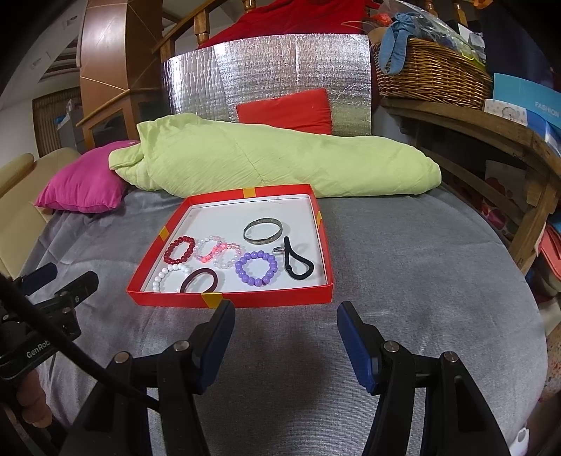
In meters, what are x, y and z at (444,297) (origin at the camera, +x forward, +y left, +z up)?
(0.213, -0.204, -0.063)

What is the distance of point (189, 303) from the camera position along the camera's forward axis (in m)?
0.233

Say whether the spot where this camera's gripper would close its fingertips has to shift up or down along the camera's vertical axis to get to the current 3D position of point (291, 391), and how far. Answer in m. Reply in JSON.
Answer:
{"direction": "down", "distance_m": 0.090}

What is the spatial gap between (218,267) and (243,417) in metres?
0.195

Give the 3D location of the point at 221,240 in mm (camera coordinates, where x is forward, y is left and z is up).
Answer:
(335, 100, 12)

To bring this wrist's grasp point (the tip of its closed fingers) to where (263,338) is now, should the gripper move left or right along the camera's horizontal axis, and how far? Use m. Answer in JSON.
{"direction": "left", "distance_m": 0.022}

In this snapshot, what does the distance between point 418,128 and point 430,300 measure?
3.226 feet

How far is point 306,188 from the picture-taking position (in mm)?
418

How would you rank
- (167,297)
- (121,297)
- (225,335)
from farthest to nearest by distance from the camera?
1. (121,297)
2. (167,297)
3. (225,335)

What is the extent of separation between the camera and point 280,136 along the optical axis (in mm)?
425

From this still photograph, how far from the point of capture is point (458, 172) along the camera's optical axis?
58.6 cm

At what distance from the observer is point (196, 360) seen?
0.068 m

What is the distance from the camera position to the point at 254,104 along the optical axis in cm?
80.9

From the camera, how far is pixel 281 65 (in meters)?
0.710

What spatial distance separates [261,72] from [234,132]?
614mm

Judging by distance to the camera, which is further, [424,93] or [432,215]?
[424,93]

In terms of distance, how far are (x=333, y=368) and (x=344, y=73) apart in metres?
1.046

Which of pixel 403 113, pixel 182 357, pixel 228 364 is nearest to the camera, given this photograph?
pixel 182 357

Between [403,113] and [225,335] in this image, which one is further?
[403,113]

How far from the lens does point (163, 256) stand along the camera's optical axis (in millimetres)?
310

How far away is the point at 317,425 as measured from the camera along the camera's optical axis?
132mm

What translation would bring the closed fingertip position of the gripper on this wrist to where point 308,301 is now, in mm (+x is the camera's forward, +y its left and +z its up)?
(98, -25, -22)

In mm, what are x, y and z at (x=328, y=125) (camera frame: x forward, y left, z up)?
(796, -189, 519)

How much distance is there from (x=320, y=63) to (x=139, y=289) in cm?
104.2

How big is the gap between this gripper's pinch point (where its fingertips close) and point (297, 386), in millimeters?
93

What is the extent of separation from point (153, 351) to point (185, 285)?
9.6cm
